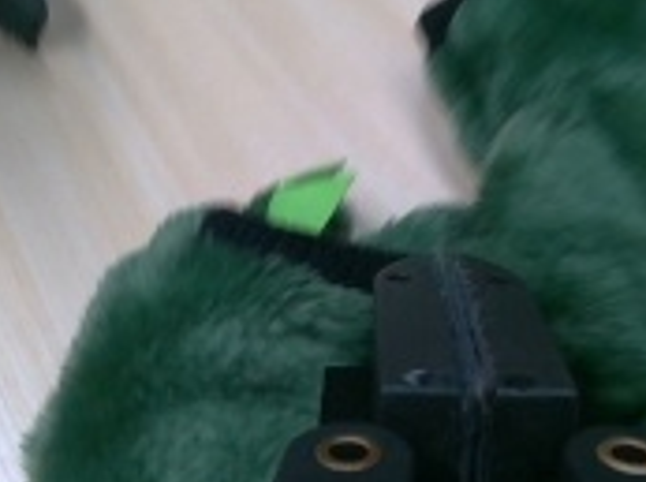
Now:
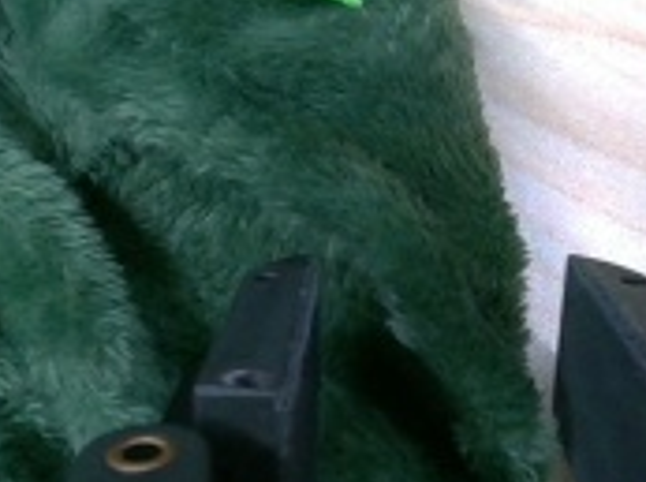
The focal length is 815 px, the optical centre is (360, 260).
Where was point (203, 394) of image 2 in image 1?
on the gripper
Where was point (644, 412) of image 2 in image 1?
on the gripper
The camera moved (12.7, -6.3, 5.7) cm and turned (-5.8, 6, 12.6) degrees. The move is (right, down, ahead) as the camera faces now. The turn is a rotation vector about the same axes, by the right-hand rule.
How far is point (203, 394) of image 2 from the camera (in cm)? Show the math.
Match in image 1: it moves with the camera, so can't triangulate
Depth ≈ 6.9 cm
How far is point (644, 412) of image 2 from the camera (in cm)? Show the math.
Match in image 1: it moves with the camera, so can't triangulate
Depth ≈ 7.4 cm
